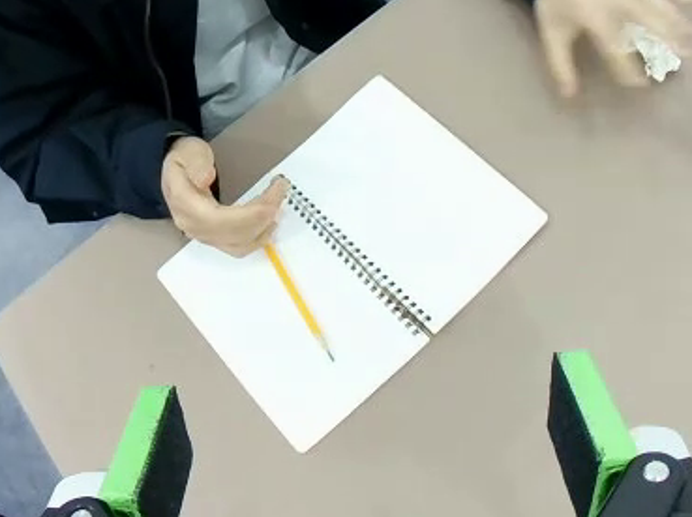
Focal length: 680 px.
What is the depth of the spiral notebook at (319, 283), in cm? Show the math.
True span ≈ 28.1 cm
Endpoints: (227, 366), (469, 150)
Span in the image = sqrt((469 - 227)^2 + (366 - 150)^2) = 324 px
Depth = focal length * true span / span in the image = 680 * 28.1 / 324 = 59.0 cm
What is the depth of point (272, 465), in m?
0.517
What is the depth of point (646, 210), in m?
0.536
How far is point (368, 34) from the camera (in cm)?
66.0
